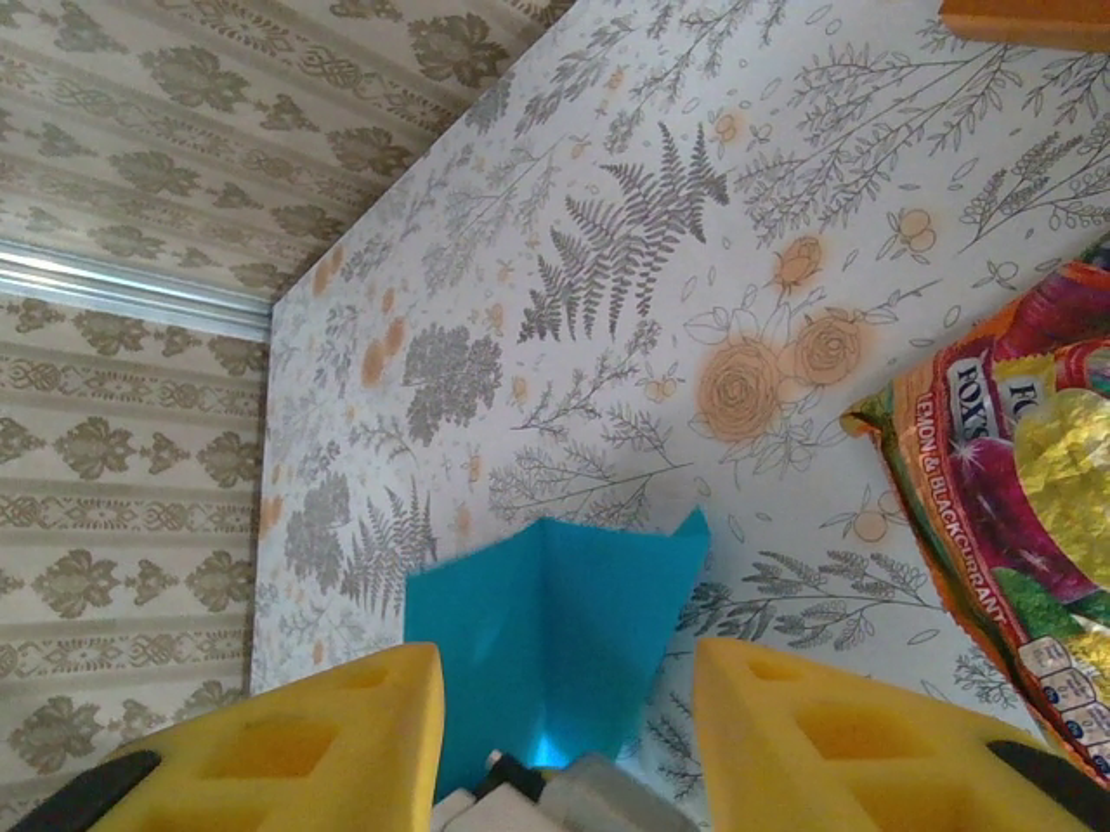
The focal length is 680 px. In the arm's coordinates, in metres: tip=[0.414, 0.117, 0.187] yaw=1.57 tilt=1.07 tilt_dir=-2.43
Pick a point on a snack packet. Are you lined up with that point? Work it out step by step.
Snack packet: at (1025, 538)
Going straight down, the gripper lands at: (979, 634)
Gap right in the picture ≈ 0.017 m
Gap up in the picture ≈ 0.024 m
Picture right, in the arm's axes = (cos(yaw), sin(yaw)) = (cos(1.57), sin(1.57)) = (0.001, 1.000)
Picture up, in the arm's axes = (-sin(yaw), cos(yaw)) = (-1.000, 0.001)
Move = gap right · picture right + gap up · picture up = 0.017 · (0.001, 1.000) + 0.024 · (-1.000, 0.001) = (-0.024, 0.017) m
New position = tip + move = (0.414, 0.117) + (-0.024, 0.017) = (0.390, 0.134) m
Distance to move = √((-0.024)² + 0.017²) = 0.029 m
Lined up (within 0.02 m)? 0.029 ≥ 0.02, so no
